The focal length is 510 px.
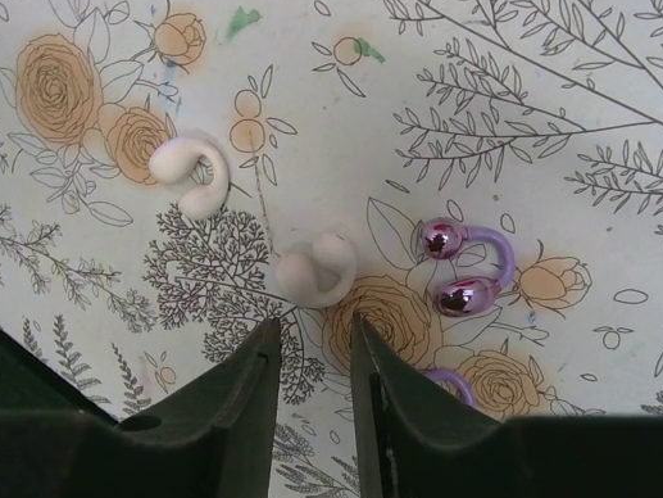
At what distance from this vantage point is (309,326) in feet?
0.579

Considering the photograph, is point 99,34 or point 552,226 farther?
point 99,34

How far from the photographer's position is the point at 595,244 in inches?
5.64

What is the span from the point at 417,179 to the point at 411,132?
1.4cm

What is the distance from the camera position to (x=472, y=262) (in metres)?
0.154

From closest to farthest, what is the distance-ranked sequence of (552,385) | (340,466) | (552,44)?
(552,44) → (552,385) → (340,466)

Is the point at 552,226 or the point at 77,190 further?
the point at 77,190

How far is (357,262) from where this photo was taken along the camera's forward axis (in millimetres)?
166

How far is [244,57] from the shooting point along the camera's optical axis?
0.162 m

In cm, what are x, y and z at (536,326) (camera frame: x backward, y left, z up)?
(-15.3, -6.2, -2.4)

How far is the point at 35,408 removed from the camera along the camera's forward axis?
0.234 metres

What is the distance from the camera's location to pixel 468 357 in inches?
6.37

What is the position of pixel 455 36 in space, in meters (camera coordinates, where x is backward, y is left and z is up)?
(-0.142, -0.034, 0.059)

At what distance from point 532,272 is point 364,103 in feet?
0.233

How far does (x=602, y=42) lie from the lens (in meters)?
0.132

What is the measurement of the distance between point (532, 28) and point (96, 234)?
0.544 feet

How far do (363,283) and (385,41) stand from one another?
7.4 cm

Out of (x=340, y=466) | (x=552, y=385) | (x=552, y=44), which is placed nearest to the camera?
(x=552, y=44)

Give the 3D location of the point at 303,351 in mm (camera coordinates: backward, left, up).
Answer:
(-180, 10, -37)

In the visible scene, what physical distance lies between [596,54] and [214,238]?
5.08 inches

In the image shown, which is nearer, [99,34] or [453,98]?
[453,98]

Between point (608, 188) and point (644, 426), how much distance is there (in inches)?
4.80

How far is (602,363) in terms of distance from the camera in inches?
5.90
